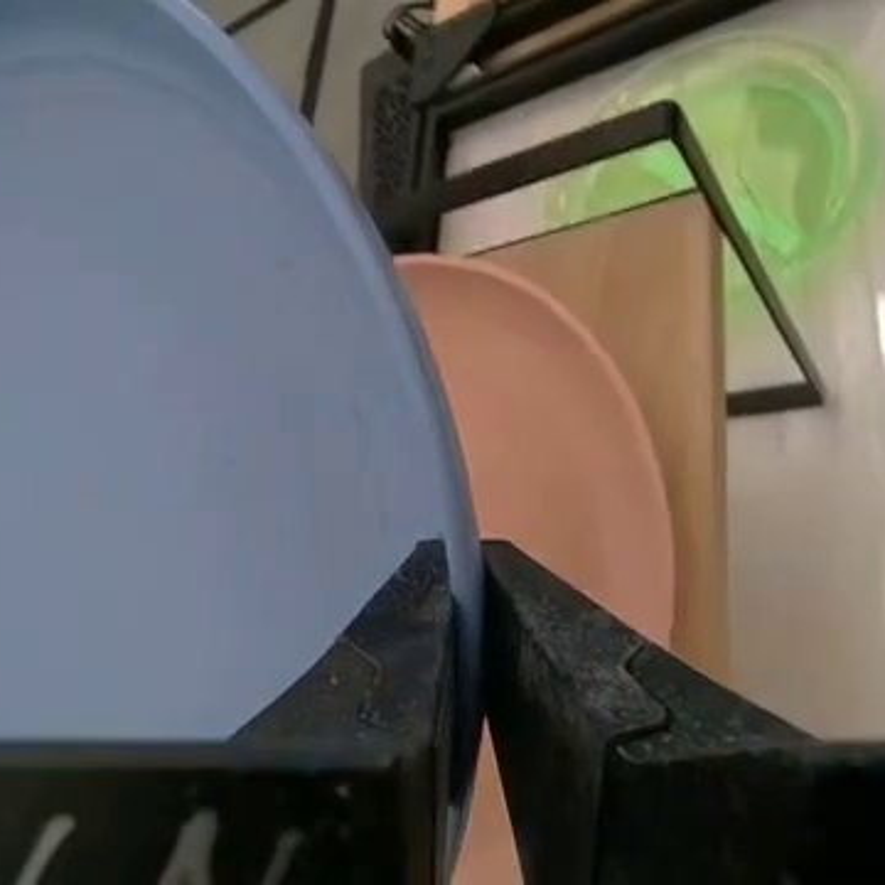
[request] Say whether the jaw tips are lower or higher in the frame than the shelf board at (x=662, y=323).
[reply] lower
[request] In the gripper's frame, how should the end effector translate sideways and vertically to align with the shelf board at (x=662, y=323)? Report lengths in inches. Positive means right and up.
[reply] (1.9, 0.8)
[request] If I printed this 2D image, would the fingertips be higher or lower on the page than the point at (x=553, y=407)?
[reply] lower
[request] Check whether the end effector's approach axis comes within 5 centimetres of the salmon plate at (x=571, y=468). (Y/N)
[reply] Y
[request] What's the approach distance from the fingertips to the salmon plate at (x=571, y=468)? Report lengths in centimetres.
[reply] 7.4
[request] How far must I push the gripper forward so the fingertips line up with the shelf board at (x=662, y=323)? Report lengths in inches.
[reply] 3.3
